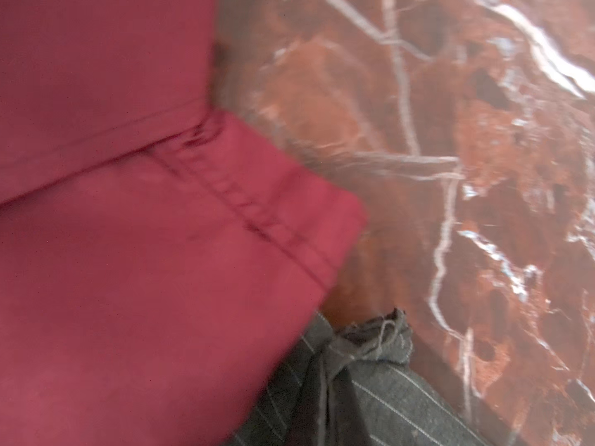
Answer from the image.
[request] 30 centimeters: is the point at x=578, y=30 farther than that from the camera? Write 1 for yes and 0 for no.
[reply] 0
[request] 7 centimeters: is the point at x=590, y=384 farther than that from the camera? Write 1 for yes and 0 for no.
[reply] 1
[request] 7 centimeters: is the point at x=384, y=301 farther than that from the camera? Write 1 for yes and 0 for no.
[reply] 1
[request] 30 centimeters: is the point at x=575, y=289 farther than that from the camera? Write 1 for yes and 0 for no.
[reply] 0
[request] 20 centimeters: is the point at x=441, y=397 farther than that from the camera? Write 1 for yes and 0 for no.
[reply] 0
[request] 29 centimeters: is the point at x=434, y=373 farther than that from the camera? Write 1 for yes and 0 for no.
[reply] 0
